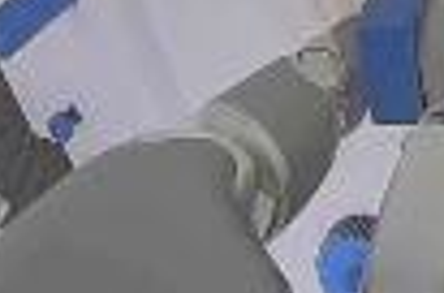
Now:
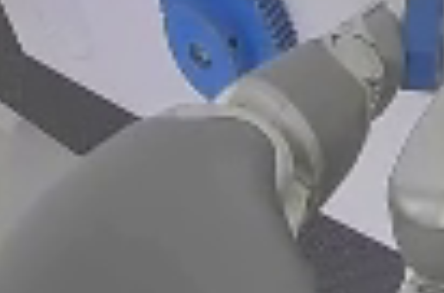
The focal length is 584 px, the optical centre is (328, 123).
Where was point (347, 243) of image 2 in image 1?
out of view
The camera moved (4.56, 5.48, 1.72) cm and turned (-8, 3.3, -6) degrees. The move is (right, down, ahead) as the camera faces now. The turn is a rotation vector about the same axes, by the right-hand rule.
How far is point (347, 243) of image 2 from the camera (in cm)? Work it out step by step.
Match in image 1: out of view, so can't triangulate
Depth ≈ 25.9 cm
